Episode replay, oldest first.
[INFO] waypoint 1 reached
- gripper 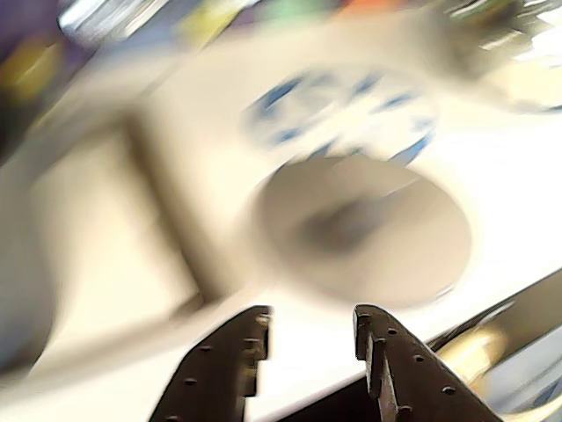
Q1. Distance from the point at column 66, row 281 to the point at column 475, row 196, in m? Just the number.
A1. 0.193

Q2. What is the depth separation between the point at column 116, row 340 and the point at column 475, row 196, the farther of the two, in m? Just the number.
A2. 0.047

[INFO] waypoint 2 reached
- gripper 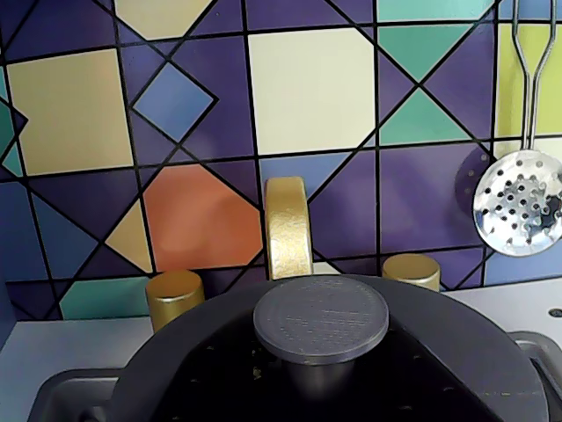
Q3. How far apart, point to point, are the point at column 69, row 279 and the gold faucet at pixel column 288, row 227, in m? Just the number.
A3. 0.149

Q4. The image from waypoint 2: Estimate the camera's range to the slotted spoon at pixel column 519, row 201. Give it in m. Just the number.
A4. 0.293

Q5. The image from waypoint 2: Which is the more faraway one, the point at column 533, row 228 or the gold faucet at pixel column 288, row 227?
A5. point at column 533, row 228

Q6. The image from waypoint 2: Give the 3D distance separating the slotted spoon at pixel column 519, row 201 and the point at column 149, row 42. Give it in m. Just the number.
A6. 0.202

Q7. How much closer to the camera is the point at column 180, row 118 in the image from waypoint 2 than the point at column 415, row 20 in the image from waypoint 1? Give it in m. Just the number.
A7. 0.156

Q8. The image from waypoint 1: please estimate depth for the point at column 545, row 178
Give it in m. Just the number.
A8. 0.286

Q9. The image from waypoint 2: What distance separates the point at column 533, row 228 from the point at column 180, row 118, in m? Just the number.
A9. 0.191

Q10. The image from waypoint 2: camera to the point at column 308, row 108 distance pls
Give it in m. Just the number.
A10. 0.279

